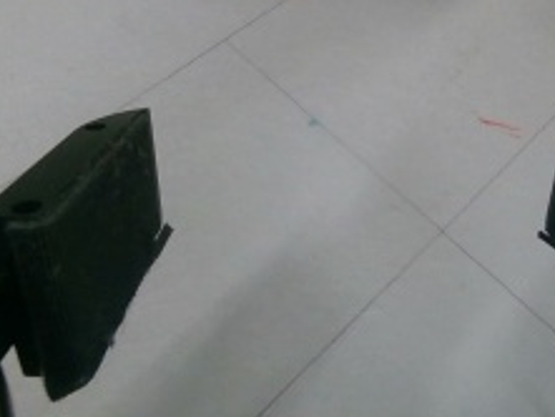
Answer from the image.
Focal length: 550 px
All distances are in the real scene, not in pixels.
| Euclidean pixel 8,84–pixel 84,340 | 11.9 cm |
| depth at pixel 84,340 | 8.4 cm |
| depth reading for pixel 425,257 | 14.7 cm |
